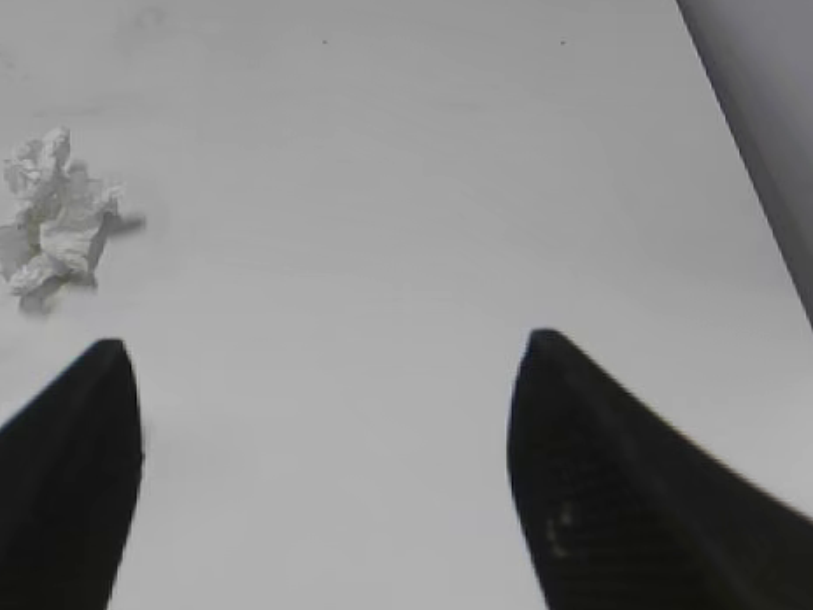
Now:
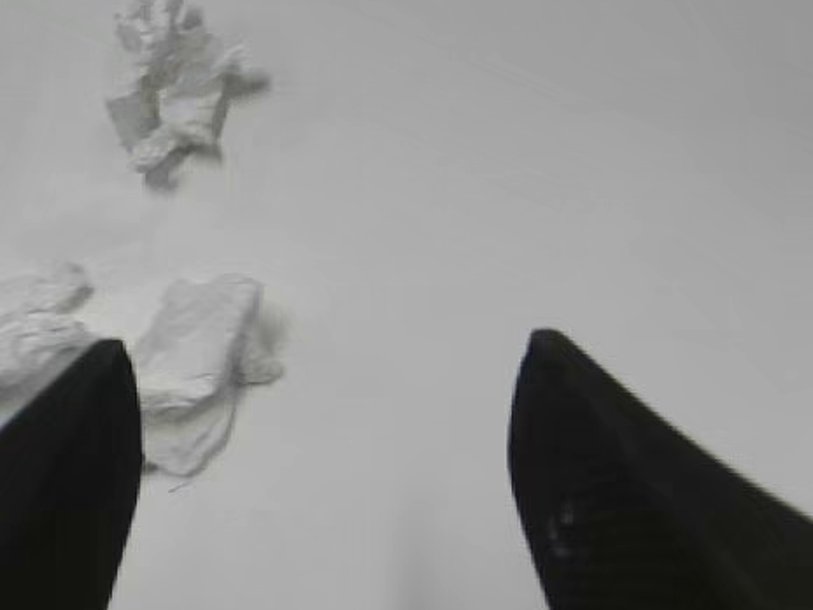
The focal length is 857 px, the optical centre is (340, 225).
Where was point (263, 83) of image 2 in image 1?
[138, 222]
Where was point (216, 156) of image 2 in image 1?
[90, 285]
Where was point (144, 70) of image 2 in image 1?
[28, 204]
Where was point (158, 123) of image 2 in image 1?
[38, 252]
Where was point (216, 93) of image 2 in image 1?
[94, 228]
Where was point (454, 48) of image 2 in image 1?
[310, 197]
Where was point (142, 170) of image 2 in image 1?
[19, 294]
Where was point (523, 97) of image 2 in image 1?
[369, 236]
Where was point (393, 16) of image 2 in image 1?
[257, 171]
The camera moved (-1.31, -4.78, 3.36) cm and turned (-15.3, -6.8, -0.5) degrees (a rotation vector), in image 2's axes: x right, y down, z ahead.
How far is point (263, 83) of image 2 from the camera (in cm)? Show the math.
Same point in image 1: (138, 222)
Lens distortion: small
Corrected for the turn = (138, 222) rotated by (15.3, 6.8, 0.5) degrees = (239, -12)
Disparity in y = -12 - 83 = -95 px
Pixels from centre = -12 - 225 = -237 px
Depth = (focal length * move down - pixels from centre * move ahead) / disparity = (857 * (-4.78) - (-237) * 3.36) / (-95) = (-4096.46 - (-796.32)) / (-95) = -3300.14 / (-95) = 34.7 cm
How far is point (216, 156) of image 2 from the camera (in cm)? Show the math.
Same point in image 1: (90, 285)
Lens distortion: small
Corrected for the turn = (90, 285) rotated by (15.3, 6.8, 0.5) degrees = (195, 53)
Disparity in y = 53 - 156 = -103 px
Pixels from centre = 53 - 225 = -172 px
Depth = (focal length * move down - pixels from centre * move ahead) / disparity = (857 * (-4.78) - (-172) * 3.36) / (-103) = (-4096.46 - (-577.92)) / (-103) = -3518.54 / (-103) = 34.2 cm
